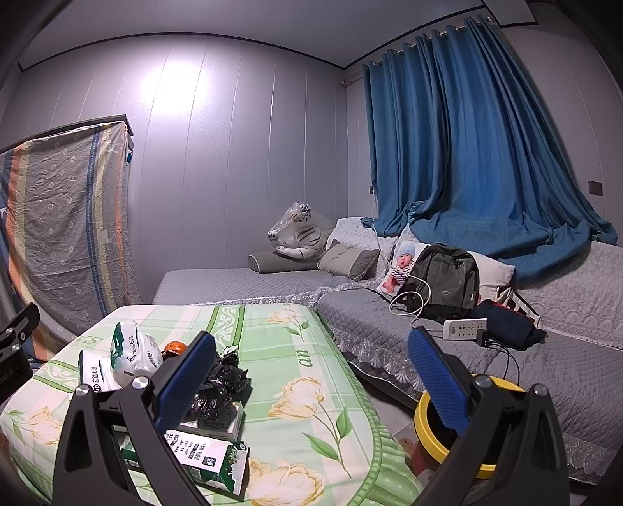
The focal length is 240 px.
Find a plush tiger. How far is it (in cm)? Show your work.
Pixel: (295, 236)
Edge pixels: (281, 218), (321, 253)
Size in pixels = √((321 − 281)² + (253 − 218)²) = 53 px
Actual size ≈ 49.8 cm
Depth = focal length × actual size / size in pixels = 240 × 49.8 / 53 = 225.5 cm
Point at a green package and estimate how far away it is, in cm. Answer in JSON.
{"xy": [226, 455], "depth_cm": 19.5}
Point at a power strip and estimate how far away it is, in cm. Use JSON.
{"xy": [455, 329], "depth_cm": 75.4}
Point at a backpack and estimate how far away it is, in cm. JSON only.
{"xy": [451, 271], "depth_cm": 106.3}
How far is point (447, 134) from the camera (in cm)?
140.0
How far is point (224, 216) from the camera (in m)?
2.02
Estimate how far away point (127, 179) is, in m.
1.48
